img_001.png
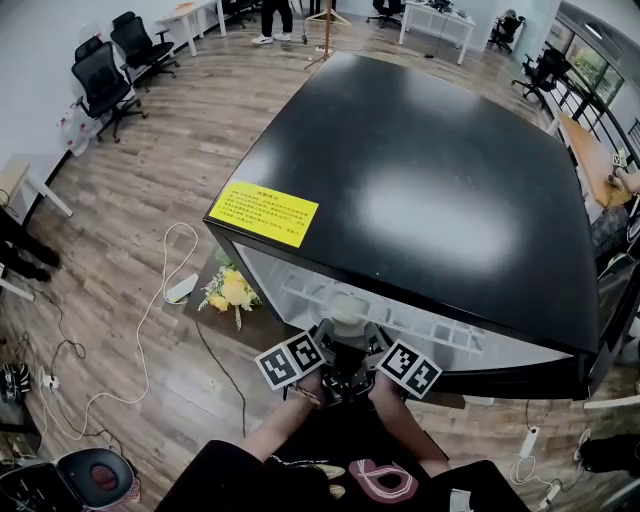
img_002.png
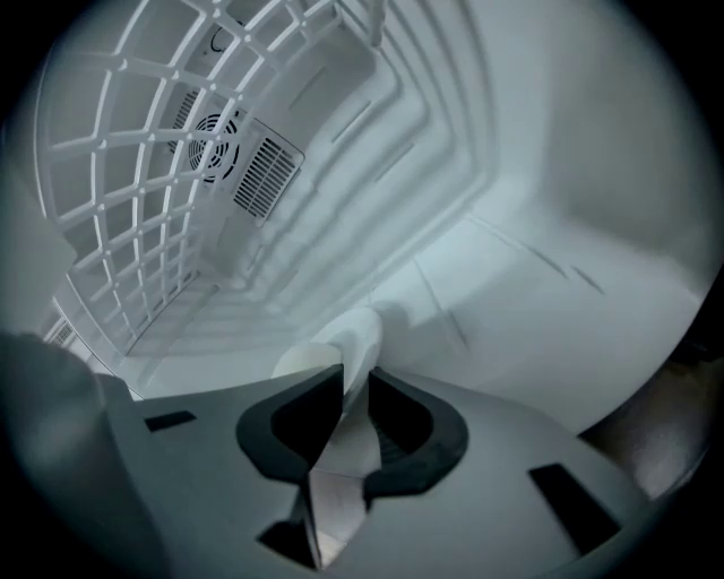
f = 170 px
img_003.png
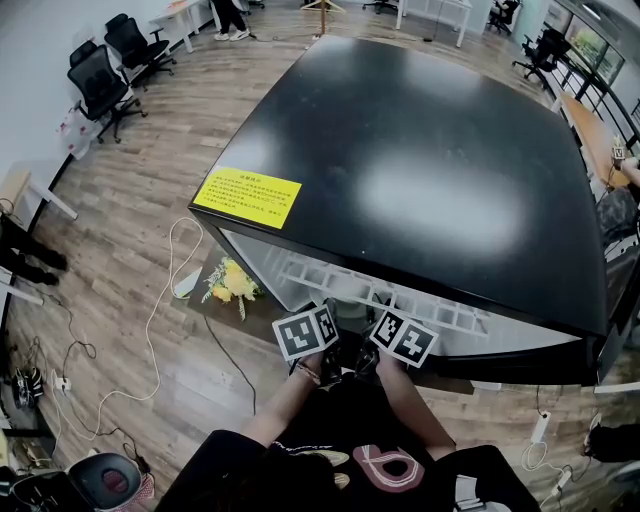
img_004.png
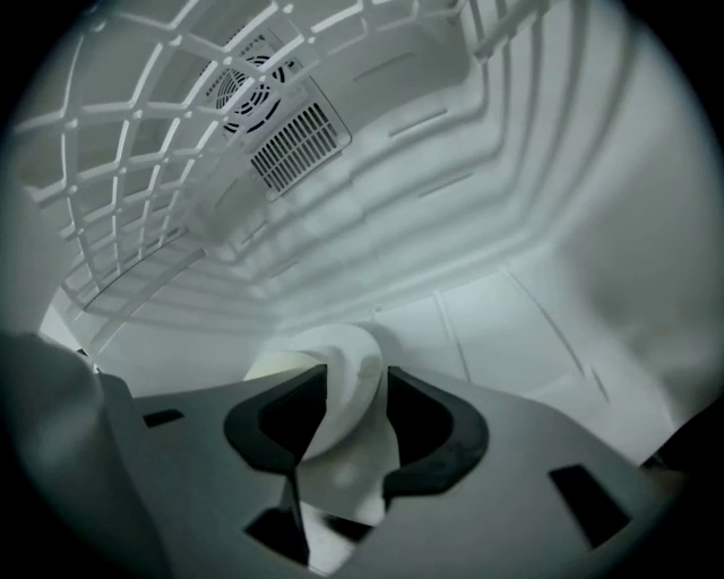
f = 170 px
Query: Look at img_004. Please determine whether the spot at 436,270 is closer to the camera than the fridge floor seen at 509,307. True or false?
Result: false
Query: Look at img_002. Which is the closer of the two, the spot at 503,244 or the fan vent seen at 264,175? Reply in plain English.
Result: Out of the spot at 503,244 and the fan vent seen at 264,175, closest to the camera is the spot at 503,244.
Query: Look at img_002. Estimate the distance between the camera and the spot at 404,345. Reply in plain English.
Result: The spot at 404,345 lies at roughly 0.116 m from the camera.
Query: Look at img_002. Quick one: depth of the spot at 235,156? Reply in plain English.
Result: Relative to the camera, the spot at 235,156 sits at a depth of 0.136 m.
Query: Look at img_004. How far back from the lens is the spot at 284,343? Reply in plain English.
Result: In camera coordinates, the spot at 284,343 has a depth of 0.222 m.
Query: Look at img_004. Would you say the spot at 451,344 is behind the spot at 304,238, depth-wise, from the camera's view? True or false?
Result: false
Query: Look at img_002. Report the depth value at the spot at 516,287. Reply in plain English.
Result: The z-distance from the camera to the spot at 516,287 is 0.074 m.
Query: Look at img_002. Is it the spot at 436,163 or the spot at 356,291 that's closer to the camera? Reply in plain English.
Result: Between the spot at 436,163 and the spot at 356,291, the one closer to the camera is the spot at 436,163.
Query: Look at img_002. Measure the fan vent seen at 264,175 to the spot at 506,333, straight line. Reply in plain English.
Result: Going straight from the fan vent seen at 264,175 to the spot at 506,333 covers 0.254 m.
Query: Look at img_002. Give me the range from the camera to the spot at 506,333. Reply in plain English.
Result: From the lens, the spot at 506,333 is about 0.068 m away.
